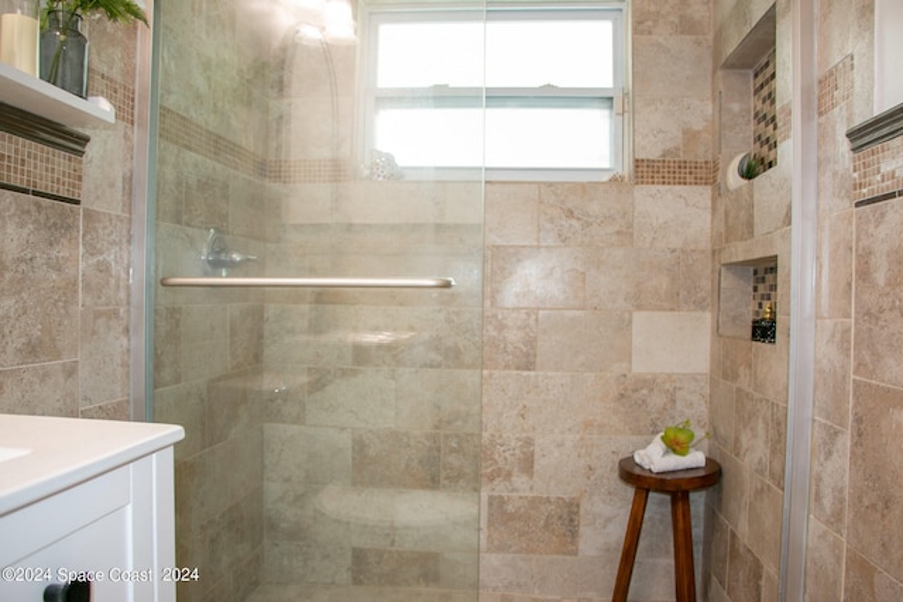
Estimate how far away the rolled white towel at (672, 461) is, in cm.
176.4
